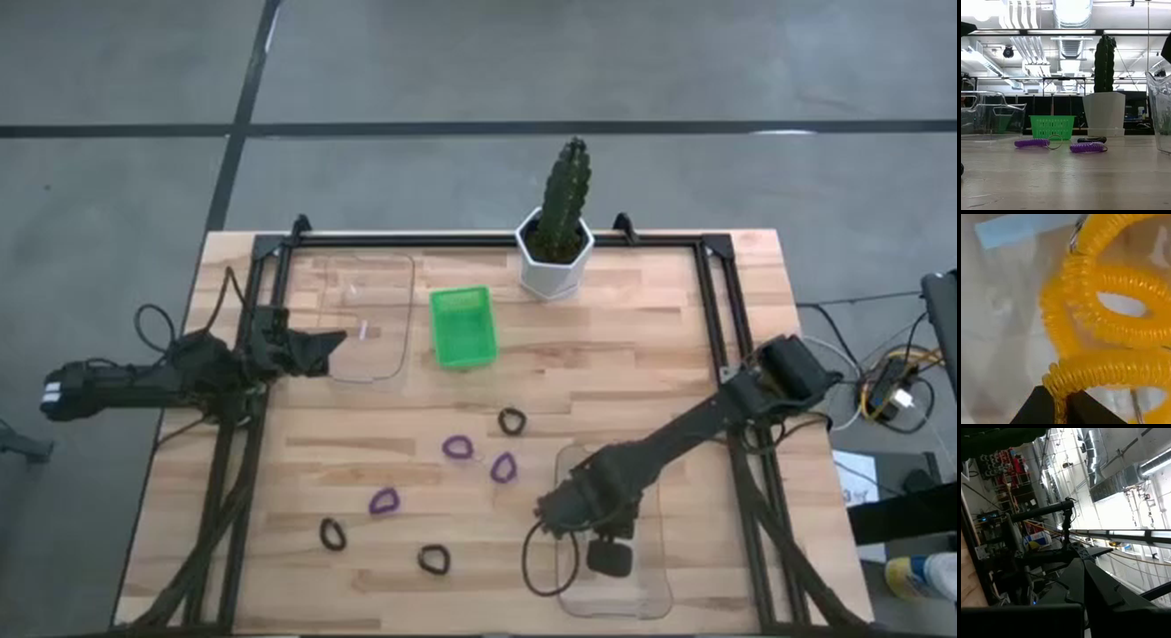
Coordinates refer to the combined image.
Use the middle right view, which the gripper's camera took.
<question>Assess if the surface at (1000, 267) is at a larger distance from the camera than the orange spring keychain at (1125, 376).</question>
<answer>yes</answer>
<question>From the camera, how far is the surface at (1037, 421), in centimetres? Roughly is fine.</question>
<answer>Somewhere near 8 centimetres.</answer>
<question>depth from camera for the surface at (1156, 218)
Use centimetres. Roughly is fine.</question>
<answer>About 11 centimetres.</answer>
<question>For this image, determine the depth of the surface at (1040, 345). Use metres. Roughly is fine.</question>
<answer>0.15 metres, roughly.</answer>
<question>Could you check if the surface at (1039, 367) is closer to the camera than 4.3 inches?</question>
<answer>no</answer>
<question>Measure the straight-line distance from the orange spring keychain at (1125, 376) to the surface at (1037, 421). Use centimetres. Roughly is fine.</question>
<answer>Roughly 3 centimetres.</answer>
